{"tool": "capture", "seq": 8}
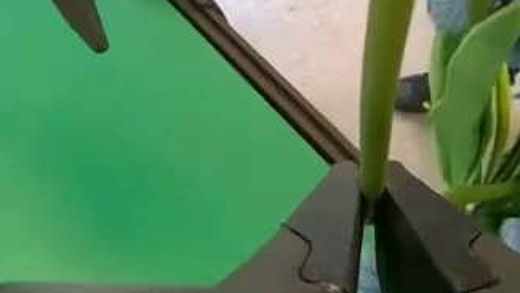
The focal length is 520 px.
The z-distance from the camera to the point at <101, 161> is 16 inches.
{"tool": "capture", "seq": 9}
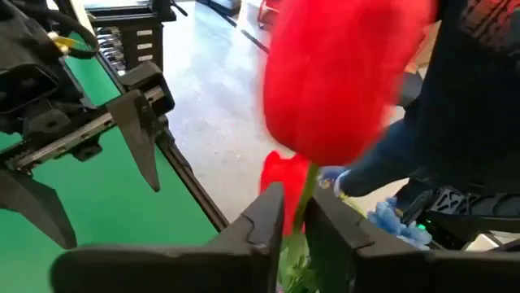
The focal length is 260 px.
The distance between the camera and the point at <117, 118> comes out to 8 inches.
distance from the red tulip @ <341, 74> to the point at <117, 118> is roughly 8 inches
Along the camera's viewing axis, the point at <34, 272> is 13 inches out.
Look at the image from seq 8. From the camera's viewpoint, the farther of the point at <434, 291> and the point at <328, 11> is the point at <328, 11>.
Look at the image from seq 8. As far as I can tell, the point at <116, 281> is 14 inches from the camera.
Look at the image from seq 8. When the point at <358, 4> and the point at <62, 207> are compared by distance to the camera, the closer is the point at <62, 207>.
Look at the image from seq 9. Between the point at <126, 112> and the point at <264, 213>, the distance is 7 inches.
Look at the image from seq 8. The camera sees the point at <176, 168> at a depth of 16 inches.
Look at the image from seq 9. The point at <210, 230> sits 17 inches from the camera.
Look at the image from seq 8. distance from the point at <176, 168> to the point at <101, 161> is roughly 2 inches
